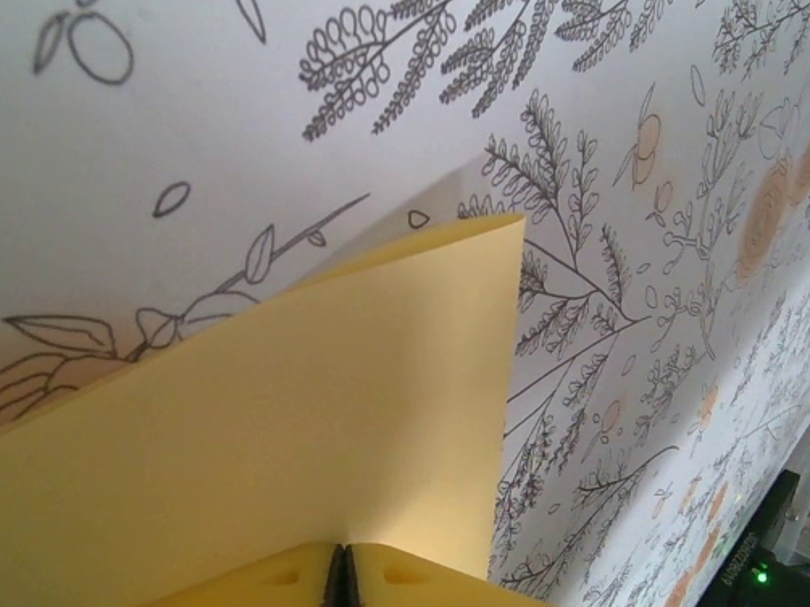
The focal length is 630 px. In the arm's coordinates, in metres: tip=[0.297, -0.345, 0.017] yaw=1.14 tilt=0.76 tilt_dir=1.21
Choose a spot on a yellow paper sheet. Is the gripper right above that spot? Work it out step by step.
Yellow paper sheet: pixel (336, 412)
Spot straight below the gripper: (335, 565)
Offset right in the image ≈ -0.002 m
Offset up in the image ≈ 0.029 m
Image right, in the arm's axes = (cos(yaw), sin(yaw)) = (cos(1.14), sin(1.14)) = (0.418, 0.909)
Image up, in the arm's axes = (-sin(yaw), cos(yaw)) = (-0.909, 0.418)
Move = offset right × image right + offset up × image up = -0.002 × (0.418, 0.909) + 0.029 × (-0.909, 0.418) = (-0.027, 0.010) m
Target = tip + move = (0.297, -0.345) + (-0.027, 0.010) = (0.270, -0.335) m
Distance to move = √((-0.027)² + 0.010²) = 0.029 m
Lined up (within 0.02 m)? 0.029 ≥ 0.02, so no
